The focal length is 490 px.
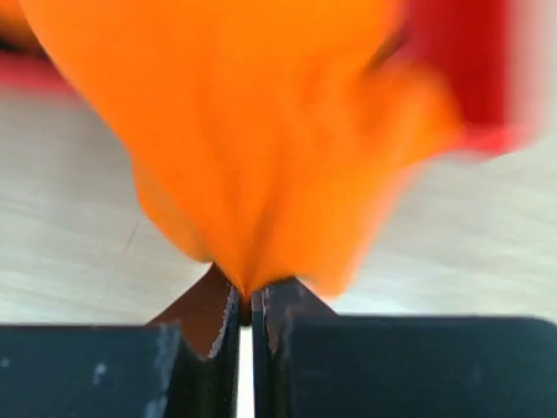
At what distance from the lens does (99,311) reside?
1.001 ft

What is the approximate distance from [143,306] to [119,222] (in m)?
0.06

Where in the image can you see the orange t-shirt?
[236, 71]

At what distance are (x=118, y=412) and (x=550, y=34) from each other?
1.408ft

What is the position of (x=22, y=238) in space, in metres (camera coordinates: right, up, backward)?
(-0.160, -0.019, -0.299)

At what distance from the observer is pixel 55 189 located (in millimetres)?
303

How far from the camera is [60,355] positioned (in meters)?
0.03

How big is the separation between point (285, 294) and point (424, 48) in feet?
0.98

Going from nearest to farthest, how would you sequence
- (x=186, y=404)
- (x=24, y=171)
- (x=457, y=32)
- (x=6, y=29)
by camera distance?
(x=186, y=404) < (x=6, y=29) < (x=24, y=171) < (x=457, y=32)

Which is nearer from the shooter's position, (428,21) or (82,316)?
(82,316)

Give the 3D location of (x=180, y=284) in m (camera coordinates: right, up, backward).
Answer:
(-0.063, -0.048, -0.314)

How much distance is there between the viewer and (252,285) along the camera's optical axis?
0.10 meters

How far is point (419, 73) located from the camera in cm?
34.5

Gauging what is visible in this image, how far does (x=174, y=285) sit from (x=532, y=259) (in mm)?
255

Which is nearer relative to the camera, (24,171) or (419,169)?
(24,171)

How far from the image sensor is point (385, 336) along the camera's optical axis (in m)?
0.03

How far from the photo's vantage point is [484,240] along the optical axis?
1.155 feet

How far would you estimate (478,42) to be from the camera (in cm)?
31.1
